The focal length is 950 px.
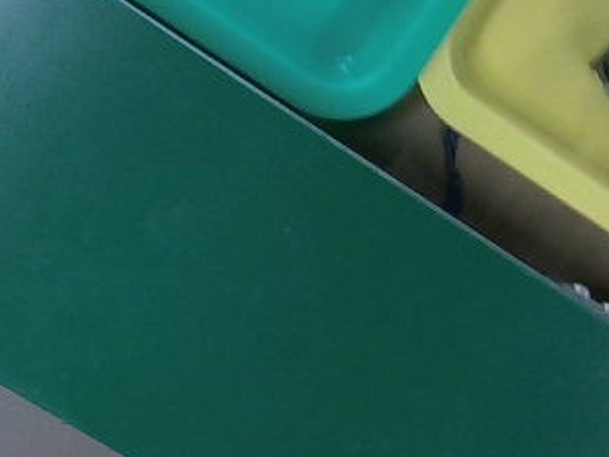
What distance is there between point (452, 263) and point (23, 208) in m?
0.163

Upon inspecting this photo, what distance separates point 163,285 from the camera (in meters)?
0.357

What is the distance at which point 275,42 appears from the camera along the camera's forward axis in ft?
1.325

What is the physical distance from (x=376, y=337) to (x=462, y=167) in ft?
0.350

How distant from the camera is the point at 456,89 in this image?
15.78 inches

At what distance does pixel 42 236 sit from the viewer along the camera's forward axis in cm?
35.2

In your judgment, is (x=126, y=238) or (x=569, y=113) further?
(x=569, y=113)

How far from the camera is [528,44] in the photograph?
42.7 cm

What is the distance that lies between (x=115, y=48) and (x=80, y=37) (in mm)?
13

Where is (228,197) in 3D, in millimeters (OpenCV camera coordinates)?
(-28, -11, 355)

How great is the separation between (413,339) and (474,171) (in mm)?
102

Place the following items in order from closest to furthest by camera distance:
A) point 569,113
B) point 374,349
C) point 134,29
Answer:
point 134,29, point 374,349, point 569,113

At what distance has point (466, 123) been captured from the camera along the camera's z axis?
0.404m

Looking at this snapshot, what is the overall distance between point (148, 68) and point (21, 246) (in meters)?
0.082

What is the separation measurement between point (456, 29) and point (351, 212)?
10.2 centimetres

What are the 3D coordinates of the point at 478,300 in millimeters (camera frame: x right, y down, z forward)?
(67, 28, 367)

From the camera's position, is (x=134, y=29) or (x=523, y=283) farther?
(x=523, y=283)

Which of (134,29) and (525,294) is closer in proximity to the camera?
(134,29)

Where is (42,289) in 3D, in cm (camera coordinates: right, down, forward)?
(-9.9, 2.3, 35.4)

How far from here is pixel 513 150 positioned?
0.407 metres

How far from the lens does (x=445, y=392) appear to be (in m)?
0.371

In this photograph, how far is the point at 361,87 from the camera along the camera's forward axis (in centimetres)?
39.4

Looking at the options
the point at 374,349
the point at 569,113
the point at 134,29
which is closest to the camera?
the point at 134,29
